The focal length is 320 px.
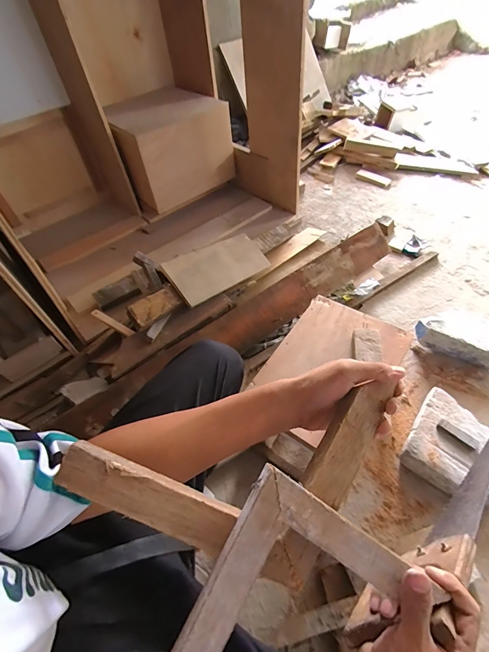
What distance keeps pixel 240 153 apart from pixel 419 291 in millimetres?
899

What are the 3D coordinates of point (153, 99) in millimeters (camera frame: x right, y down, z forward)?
(-350, -867, 1231)

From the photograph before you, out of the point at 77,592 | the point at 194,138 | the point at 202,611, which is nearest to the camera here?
the point at 202,611

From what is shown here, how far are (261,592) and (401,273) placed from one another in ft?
3.211

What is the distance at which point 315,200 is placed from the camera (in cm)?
145.8

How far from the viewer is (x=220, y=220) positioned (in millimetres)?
1292

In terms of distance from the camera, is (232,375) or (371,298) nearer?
(232,375)

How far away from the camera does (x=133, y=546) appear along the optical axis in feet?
1.311

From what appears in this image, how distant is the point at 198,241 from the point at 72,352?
60.9 cm

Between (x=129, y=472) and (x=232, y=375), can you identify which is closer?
(x=129, y=472)

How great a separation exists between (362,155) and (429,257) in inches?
30.14

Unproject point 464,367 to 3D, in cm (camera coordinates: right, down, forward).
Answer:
(58.6, 11.1, 85.9)

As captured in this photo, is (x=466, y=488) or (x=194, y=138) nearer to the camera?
(x=466, y=488)

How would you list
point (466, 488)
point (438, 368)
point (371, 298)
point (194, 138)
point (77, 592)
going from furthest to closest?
point (194, 138)
point (371, 298)
point (438, 368)
point (466, 488)
point (77, 592)

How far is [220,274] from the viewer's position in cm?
94.8

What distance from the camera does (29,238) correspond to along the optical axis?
4.440 ft

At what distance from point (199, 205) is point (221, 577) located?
4.526 feet

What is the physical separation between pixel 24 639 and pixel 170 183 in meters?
1.261

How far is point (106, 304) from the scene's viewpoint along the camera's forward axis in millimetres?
1005

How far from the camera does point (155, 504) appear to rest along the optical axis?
0.934ft

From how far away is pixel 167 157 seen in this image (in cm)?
114.4

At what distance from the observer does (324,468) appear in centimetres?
31.1

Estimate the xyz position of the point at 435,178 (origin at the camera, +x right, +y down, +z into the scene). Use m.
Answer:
(0.898, -0.693, 1.514)
